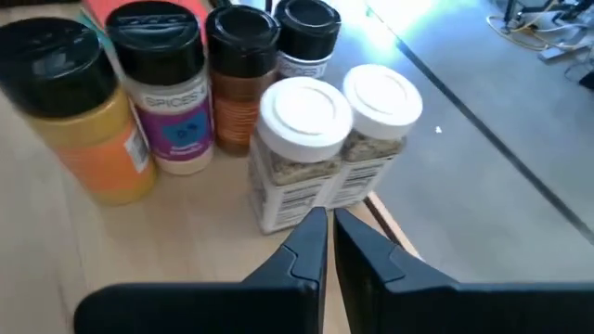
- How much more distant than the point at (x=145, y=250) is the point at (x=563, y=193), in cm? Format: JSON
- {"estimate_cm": 130.6}
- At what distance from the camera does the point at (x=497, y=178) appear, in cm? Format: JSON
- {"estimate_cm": 146.2}
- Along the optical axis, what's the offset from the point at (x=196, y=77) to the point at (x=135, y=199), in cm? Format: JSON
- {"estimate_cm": 4.5}
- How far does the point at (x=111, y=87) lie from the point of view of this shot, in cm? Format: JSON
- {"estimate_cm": 14.6}
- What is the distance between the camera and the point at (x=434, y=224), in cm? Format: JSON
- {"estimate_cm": 125.2}
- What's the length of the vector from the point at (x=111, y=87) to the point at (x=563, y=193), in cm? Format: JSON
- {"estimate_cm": 196.1}
